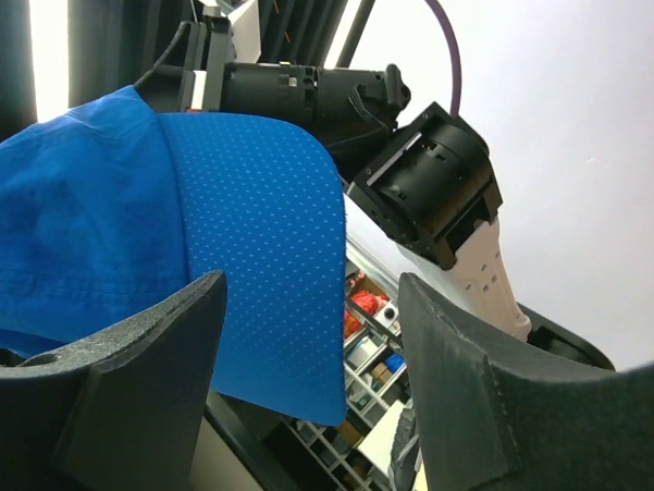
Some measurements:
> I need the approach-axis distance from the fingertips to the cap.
5.7cm
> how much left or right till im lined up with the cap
left 9.5cm
